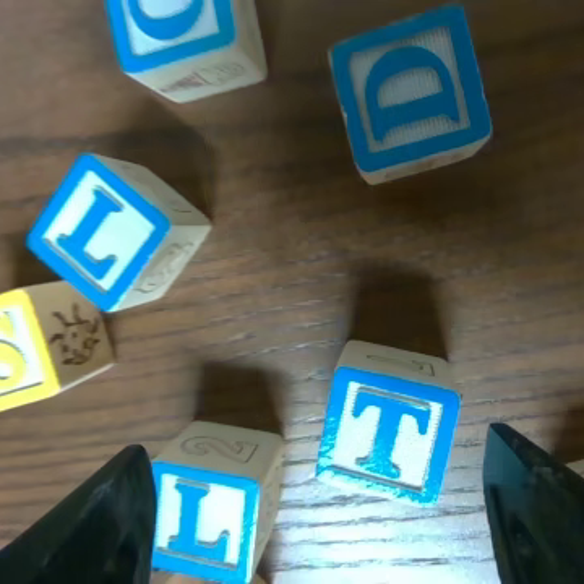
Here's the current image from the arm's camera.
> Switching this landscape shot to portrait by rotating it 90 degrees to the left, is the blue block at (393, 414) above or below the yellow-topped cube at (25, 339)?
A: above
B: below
A
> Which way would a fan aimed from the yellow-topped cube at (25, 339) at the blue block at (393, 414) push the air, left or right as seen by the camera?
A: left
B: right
B
